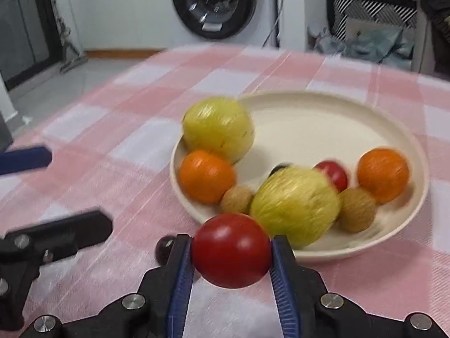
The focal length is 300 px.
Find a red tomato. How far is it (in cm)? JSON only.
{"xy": [230, 250], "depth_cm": 10.8}
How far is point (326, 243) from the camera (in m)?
0.189
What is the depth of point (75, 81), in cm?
206.8
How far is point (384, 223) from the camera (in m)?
0.193
